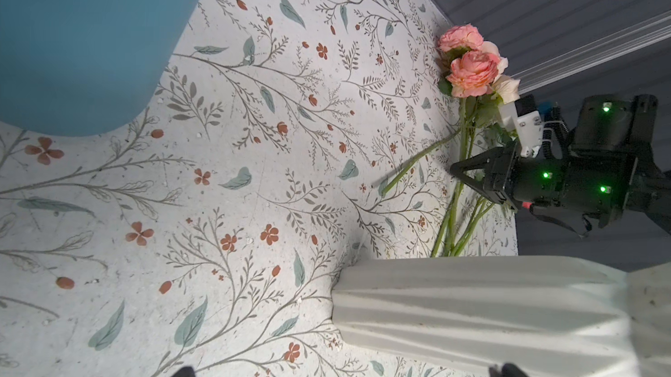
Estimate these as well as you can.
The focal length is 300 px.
**Question:** Which way, right or left, should the robot turn its wrist to bring the white vase at (604, 331) to the middle of the picture?
[A] left [B] right
**Answer:** [B] right

**Question:** Which direction, right or left, would a camera pan that heads toward the pink-budded flower at (472, 75)?
[A] right [B] left
**Answer:** [A] right

**Question:** Which half of the photo would a careless crop have to discard to lose the white rose at (505, 87), left or right?
[A] left [B] right
**Answer:** [B] right

